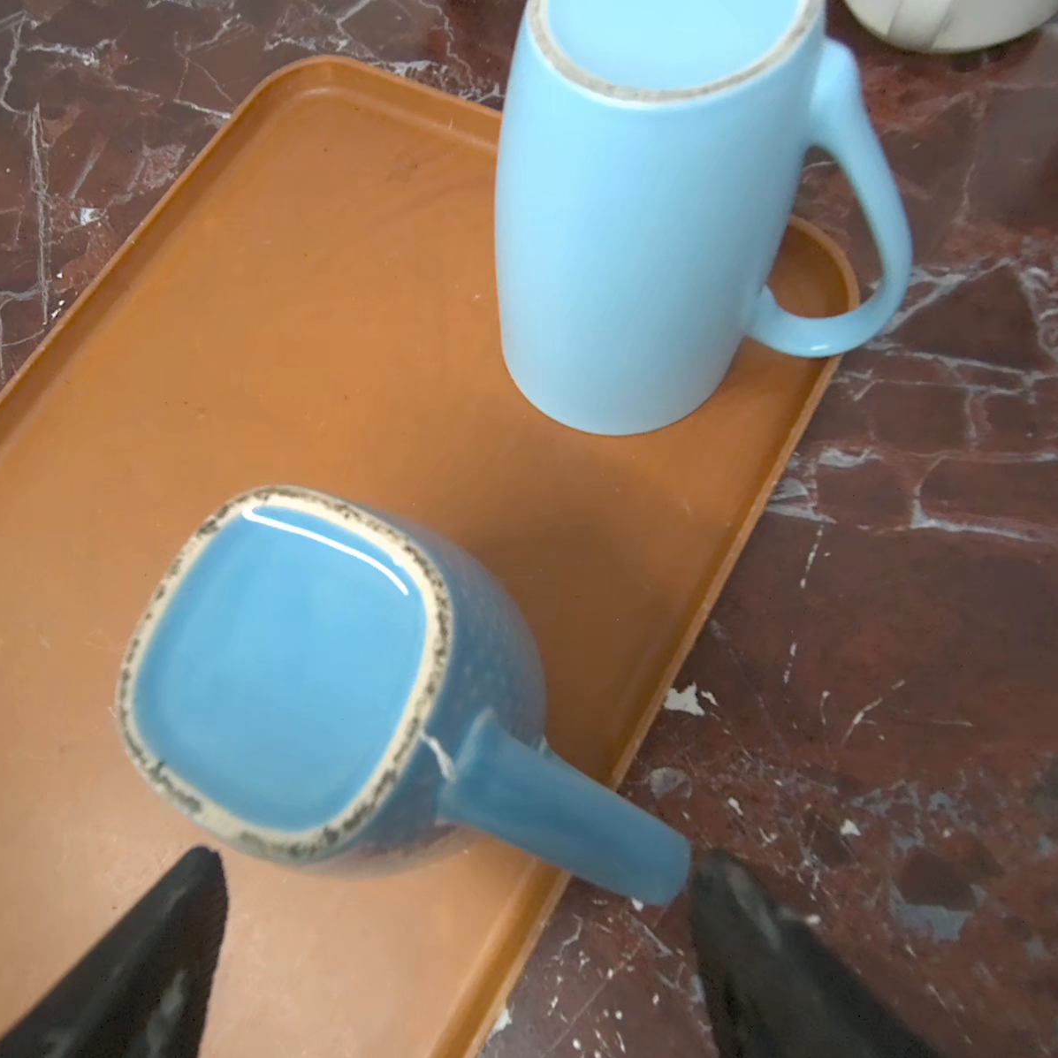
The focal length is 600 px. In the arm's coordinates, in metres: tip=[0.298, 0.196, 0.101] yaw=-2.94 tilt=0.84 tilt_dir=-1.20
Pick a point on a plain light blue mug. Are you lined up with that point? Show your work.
Plain light blue mug: pixel (674, 104)
Going straight down, the gripper lands at: (496, 828)
Error right in the image ≈ 0.048 m
Error up in the image ≈ 0.125 m
Image right, in the arm's axes = (cos(yaw), sin(yaw)) = (cos(-2.94), sin(-2.94)) = (-0.980, -0.200)
Image up, in the arm's axes = (-sin(yaw), cos(yaw)) = (0.200, -0.980)
Move = error right · image right + error up · image up = 0.048 · (-0.980, -0.200) + 0.125 · (0.200, -0.980) = (-0.022, -0.132) m
Goal = tip + move = (0.298, 0.196) + (-0.022, -0.132) = (0.276, 0.064) m
Distance to move = √((-0.022)² + (-0.132)²) = 0.134 m
Lined up (within 0.02 m)? 0.134 ≥ 0.02, so no
